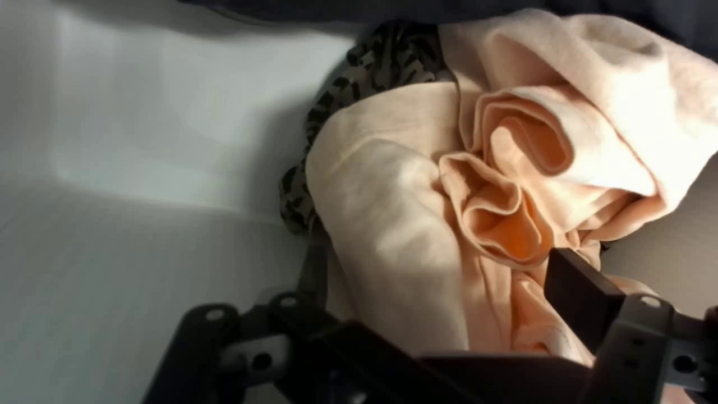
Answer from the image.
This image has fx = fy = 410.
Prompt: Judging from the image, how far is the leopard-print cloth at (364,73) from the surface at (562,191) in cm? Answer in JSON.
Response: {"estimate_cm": 11.1}

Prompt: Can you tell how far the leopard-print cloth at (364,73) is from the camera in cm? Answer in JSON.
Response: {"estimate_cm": 21.1}

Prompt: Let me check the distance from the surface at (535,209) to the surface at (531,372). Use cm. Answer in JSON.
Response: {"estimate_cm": 8.3}

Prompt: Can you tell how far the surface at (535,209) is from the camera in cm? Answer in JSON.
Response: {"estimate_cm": 16.0}

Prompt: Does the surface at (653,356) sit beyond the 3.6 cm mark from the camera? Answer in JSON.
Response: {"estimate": true}

